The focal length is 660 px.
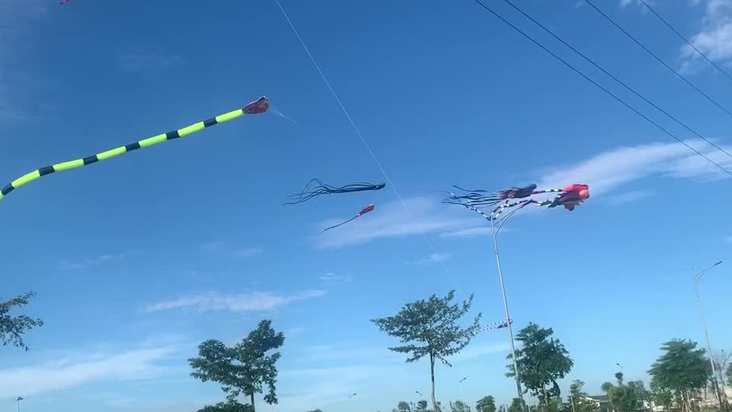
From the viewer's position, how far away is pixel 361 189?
10.7m

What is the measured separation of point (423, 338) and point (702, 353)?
39075 millimetres

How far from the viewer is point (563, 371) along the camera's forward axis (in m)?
38.1

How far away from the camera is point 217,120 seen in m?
6.70

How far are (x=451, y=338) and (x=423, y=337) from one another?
1.32 meters

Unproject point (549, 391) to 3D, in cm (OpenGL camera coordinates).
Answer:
(1035, -1052, -3788)

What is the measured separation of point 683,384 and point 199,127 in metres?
60.4

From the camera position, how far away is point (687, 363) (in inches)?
2278

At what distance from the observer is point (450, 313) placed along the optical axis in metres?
31.5

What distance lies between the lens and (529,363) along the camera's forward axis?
3771 cm

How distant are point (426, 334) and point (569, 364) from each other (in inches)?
466

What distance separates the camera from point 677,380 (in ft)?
189

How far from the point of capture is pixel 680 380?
57.5 meters

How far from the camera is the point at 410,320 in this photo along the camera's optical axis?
30.9 m

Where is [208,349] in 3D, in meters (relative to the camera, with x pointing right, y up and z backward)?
(-7.37, -6.71, -30.38)

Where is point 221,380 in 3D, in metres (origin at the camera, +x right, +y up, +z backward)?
(-6.80, -8.19, -30.43)
